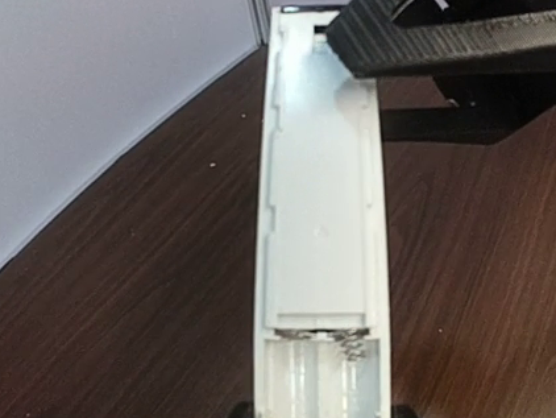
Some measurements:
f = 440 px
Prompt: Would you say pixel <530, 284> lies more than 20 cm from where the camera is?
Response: Yep

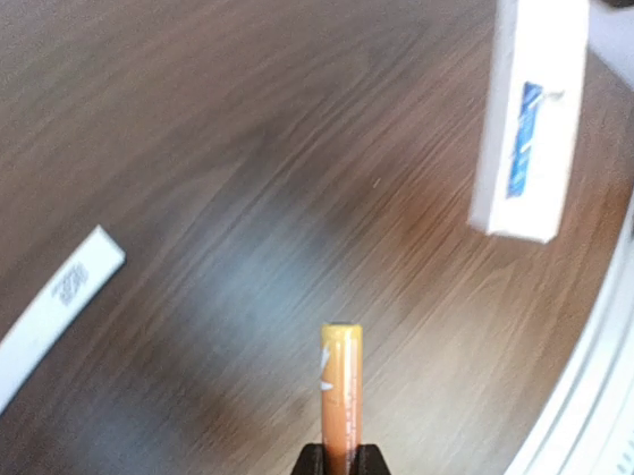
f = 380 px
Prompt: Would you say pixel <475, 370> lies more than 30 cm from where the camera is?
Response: Nope

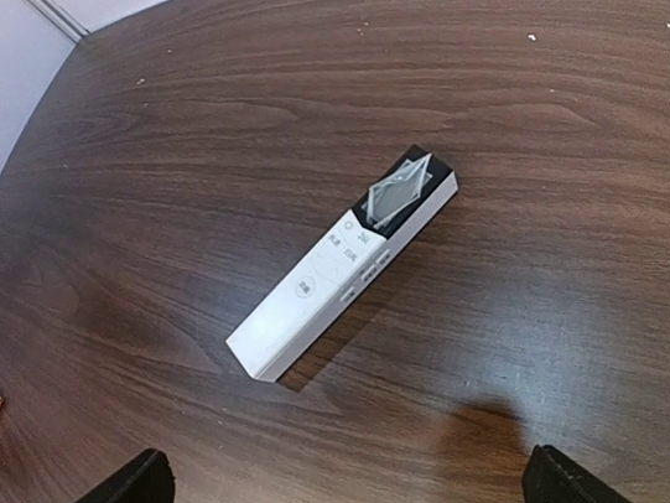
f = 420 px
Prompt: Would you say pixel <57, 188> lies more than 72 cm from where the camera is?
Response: Nope

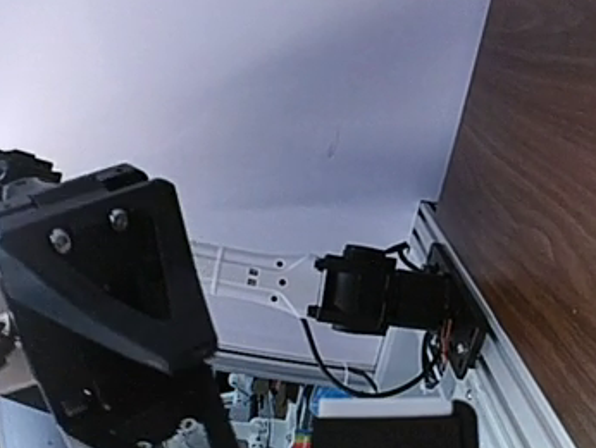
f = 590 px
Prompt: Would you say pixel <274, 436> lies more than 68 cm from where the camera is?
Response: Yep

